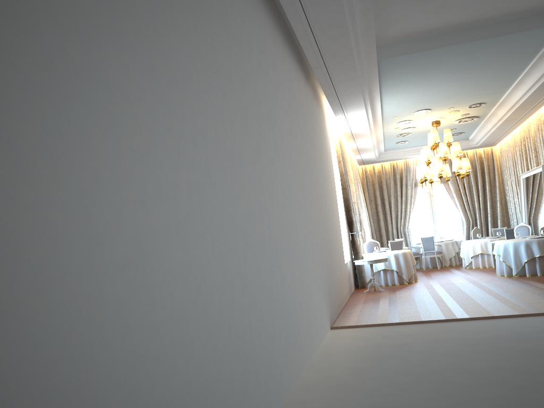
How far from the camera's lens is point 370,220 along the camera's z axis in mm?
18097

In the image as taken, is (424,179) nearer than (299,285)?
No

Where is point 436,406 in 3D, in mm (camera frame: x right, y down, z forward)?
(1287, 1578, 3677)

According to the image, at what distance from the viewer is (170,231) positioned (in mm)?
2413

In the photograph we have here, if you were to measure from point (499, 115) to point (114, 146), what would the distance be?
13.1 m

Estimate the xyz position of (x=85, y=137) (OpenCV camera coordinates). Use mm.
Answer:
(-719, -257, 1819)

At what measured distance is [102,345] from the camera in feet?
5.75

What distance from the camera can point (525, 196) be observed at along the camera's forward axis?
1375 cm

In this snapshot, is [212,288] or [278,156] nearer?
[212,288]

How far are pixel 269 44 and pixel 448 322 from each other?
182 inches

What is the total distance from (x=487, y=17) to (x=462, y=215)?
10.9 metres

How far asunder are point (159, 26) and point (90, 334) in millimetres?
1712

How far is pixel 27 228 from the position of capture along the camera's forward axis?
147 cm

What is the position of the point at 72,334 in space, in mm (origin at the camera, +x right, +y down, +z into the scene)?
(-679, 444, 1603)

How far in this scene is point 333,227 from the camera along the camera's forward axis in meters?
9.35

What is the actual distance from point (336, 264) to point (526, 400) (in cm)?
554

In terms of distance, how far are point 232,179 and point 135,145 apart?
1.37 meters

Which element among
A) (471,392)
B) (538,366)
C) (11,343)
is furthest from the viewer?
(538,366)

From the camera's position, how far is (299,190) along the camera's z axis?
6225 millimetres

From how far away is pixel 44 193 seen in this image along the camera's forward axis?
1.56 m

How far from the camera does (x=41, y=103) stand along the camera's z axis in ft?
5.26

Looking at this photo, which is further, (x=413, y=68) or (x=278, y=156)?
(x=413, y=68)

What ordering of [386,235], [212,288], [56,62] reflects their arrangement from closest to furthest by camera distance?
[56,62] < [212,288] < [386,235]
